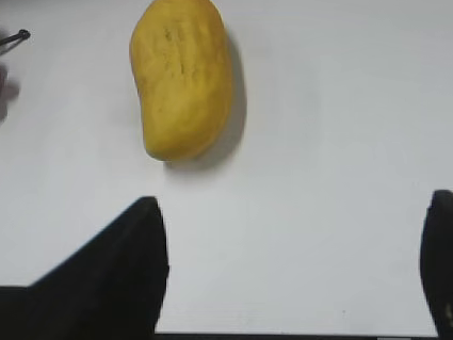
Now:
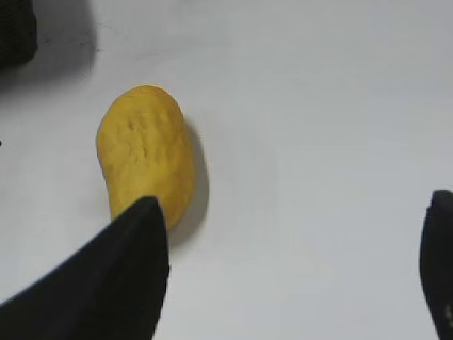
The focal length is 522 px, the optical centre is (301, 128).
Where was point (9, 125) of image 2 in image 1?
[39, 13]
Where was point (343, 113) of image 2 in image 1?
[401, 42]
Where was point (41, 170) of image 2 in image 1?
[71, 69]
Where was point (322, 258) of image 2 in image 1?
[360, 200]
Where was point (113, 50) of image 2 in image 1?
out of view
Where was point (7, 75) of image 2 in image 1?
out of view
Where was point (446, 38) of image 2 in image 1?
out of view
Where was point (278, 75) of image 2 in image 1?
out of view
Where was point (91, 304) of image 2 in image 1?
on the gripper
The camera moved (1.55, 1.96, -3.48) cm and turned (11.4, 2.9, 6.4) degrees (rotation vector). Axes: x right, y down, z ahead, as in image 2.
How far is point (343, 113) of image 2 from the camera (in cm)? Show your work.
In image 1: (401, 42)
Lens distortion: small
Corrected for the turn = (401, 42) rotated by (-11.4, -2.9, -6.4) degrees = (368, 138)
Parallax in x = 368 - 343 = 25 px
Pixels from centre = 368 - 301 = 67 px
Depth = (focal length × move right - pixels from centre × move ahead) / parallax = (522 × 1.55 - 67 × (-3.48)) / 25 = (809.1 - (-233.16)) / 25 = 1042.26 / 25 = 41.7 cm
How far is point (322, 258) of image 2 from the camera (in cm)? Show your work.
In image 1: (360, 200)
Lens distortion: small
Corrected for the turn = (360, 200) rotated by (-11.4, -2.9, -6.4) degrees = (349, 303)
Parallax in y = 303 - 258 = 45 px
Pixels from centre = 303 - 128 = 175 px
Depth = (focal length × move down - pixels from centre × move ahead) / parallax = (522 × 1.96 - 175 × (-3.48)) / 45 = (1023.12 - (-609)) / 45 = 1632.12 / 45 = 36.3 cm
